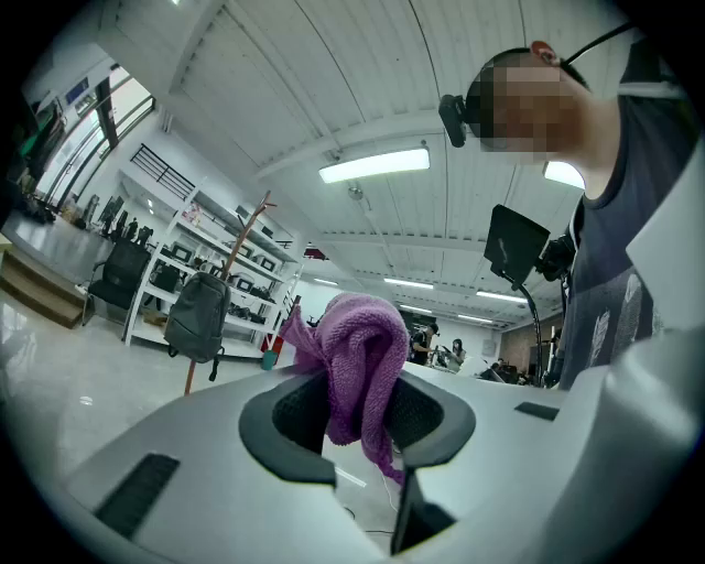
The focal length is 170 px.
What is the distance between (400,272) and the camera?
4.439 m

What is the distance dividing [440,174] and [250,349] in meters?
3.727

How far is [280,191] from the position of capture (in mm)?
2721

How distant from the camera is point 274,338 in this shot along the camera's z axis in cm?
251.9

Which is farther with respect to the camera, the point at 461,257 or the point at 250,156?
the point at 461,257

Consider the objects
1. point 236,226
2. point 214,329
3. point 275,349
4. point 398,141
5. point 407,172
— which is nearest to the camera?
point 214,329

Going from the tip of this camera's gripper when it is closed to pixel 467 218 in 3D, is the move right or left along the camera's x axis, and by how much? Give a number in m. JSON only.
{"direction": "right", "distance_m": 1.589}

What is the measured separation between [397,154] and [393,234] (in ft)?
5.861

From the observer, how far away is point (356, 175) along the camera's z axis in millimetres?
1599

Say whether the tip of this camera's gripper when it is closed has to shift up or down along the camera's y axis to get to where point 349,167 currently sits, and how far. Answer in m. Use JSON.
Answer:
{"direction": "up", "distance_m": 1.201}

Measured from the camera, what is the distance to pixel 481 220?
188.4 cm

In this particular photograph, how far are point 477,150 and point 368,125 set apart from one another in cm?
108.2

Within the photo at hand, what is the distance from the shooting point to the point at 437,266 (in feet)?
11.272

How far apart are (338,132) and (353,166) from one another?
0.452 m

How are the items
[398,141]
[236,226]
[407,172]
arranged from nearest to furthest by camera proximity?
[398,141]
[407,172]
[236,226]

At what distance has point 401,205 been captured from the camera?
2.228 meters

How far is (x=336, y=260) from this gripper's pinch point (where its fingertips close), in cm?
450.9

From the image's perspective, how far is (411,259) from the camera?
11.732 ft

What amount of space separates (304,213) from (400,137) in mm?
2403

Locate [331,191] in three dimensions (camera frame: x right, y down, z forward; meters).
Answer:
(-0.334, -1.380, 2.412)

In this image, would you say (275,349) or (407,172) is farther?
(275,349)

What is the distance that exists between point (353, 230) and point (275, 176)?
1.751 m

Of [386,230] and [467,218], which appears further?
[386,230]

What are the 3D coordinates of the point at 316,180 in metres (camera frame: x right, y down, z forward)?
(-0.537, -1.494, 2.259)

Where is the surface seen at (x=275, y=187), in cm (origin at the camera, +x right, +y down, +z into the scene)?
(-137.7, -165.2, 262.8)

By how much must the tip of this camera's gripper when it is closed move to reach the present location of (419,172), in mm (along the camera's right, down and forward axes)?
(755, -1279, 1530)

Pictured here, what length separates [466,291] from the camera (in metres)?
3.861
